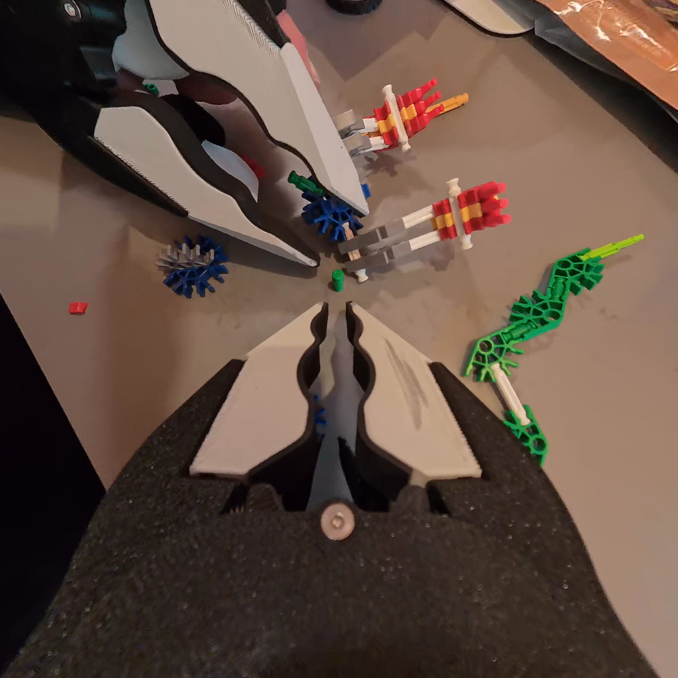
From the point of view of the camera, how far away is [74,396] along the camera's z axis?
15.8cm

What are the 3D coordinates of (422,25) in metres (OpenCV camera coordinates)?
(0.064, -0.240, 0.220)

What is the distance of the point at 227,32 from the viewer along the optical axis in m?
0.092

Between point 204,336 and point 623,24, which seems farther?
point 623,24

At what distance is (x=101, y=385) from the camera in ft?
0.521

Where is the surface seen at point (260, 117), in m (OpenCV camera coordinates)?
(-0.029, -0.082, 0.106)

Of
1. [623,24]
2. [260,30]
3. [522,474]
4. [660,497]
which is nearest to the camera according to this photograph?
[522,474]

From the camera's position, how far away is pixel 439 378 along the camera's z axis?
0.089 metres

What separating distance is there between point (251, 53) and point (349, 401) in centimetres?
14.6

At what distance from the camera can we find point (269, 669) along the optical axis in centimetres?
3.7

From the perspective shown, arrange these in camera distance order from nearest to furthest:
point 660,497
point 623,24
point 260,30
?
1. point 260,30
2. point 660,497
3. point 623,24

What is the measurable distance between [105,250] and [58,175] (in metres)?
0.068

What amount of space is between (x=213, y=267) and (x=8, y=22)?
10.1 centimetres

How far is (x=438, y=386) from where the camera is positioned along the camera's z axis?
0.284 ft

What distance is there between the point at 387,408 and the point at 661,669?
187mm

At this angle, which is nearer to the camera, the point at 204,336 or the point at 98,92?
the point at 98,92

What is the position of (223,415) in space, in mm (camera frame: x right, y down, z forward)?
(-30, 20, 76)

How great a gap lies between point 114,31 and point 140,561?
16.1 centimetres

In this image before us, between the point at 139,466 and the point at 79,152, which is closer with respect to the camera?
the point at 139,466

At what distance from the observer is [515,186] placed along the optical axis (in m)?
0.186

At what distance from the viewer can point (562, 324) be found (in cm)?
16.5

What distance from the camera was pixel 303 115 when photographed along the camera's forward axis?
10.5 centimetres

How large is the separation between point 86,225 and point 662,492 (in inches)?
13.98
